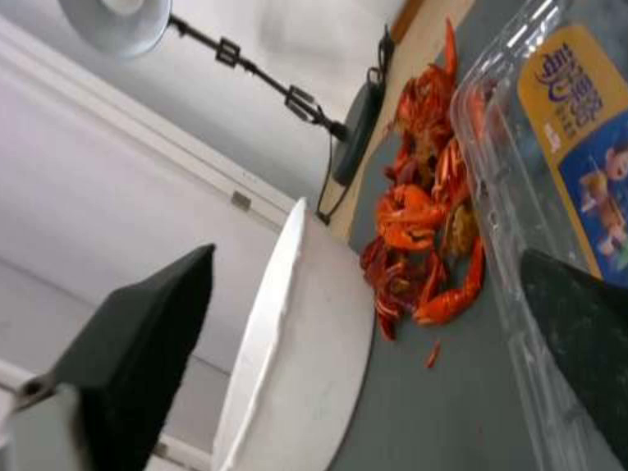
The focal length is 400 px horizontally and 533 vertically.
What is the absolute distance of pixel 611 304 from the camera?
0.086m

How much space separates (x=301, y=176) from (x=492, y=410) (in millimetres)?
945

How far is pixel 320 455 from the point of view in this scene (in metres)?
0.356

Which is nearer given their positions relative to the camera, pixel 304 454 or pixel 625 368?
pixel 625 368

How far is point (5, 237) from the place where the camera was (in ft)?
3.296

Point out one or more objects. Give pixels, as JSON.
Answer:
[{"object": "lid", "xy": [594, 144]}]

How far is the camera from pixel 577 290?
94mm

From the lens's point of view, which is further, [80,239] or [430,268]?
[80,239]

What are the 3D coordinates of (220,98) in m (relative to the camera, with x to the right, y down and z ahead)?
(-0.236, -0.260, 1.018)

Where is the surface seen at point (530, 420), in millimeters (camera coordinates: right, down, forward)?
(98, 63, 173)

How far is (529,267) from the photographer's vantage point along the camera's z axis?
0.383ft

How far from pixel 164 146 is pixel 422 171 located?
0.741 metres

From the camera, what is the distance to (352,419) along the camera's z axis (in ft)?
1.154

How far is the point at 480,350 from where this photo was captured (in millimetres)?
220

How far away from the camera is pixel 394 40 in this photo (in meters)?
0.678

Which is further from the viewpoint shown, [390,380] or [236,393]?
[236,393]

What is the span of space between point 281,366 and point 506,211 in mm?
193

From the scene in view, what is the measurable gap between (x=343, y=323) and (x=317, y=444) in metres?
0.084
